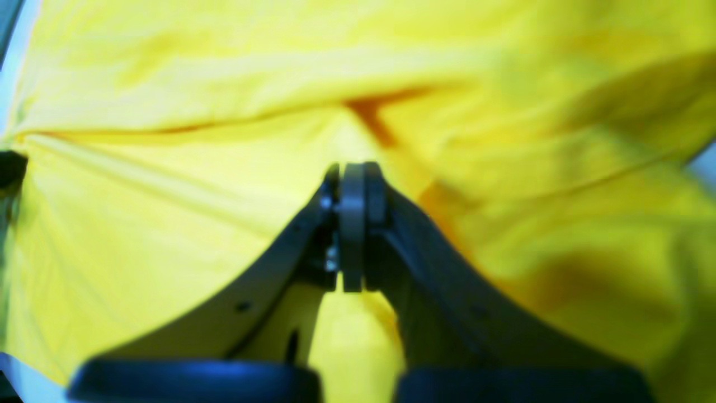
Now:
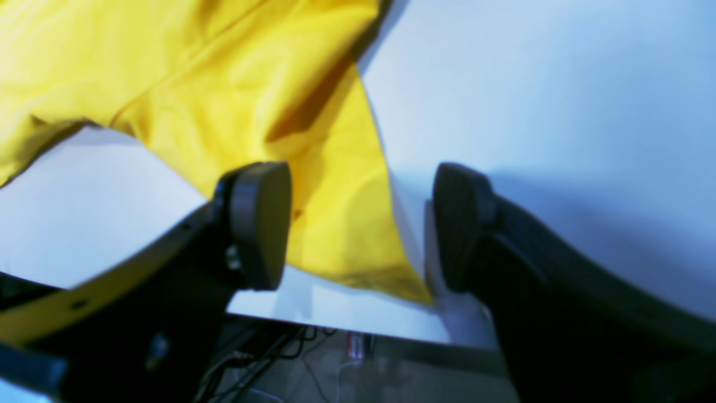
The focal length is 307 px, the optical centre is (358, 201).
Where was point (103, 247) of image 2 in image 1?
out of view
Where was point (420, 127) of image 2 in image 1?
out of view
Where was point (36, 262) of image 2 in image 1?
out of view
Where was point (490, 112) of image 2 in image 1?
out of view
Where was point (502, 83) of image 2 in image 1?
out of view
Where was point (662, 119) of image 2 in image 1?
out of view
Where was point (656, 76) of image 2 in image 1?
out of view
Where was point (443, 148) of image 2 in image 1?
out of view
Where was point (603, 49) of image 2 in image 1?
out of view
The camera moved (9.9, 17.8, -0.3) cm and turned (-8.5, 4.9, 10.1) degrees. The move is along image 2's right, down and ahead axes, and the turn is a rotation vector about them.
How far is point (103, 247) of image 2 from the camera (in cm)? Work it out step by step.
In image 1: out of view, so can't triangulate
Estimated depth ≈ 20.6 cm
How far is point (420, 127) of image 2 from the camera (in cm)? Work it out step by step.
In image 1: out of view, so can't triangulate
Estimated depth ≈ 13.5 cm
